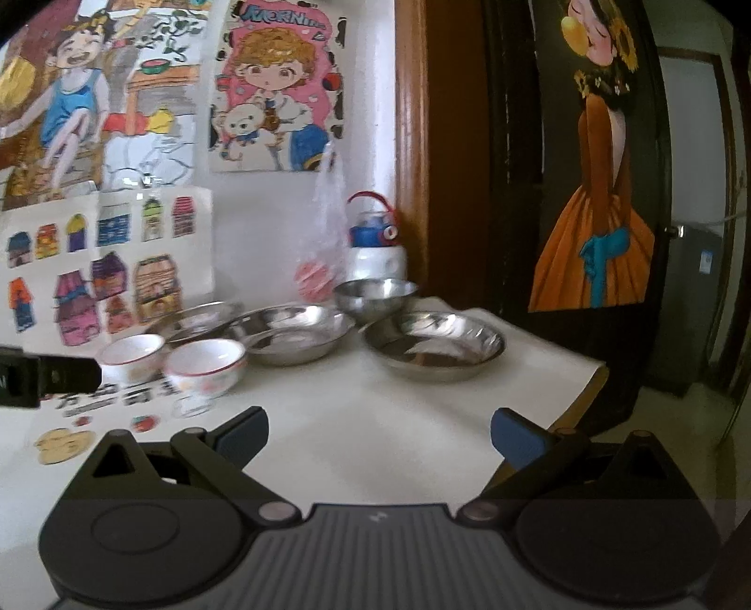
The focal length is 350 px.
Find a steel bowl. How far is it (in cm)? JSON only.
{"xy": [423, 346], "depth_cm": 41.3}
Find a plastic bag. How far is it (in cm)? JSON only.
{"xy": [319, 272], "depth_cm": 56.8}
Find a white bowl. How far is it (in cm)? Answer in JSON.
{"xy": [199, 359], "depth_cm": 33.6}
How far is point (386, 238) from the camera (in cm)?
55.7
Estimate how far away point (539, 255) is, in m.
0.791
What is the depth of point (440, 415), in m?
0.286
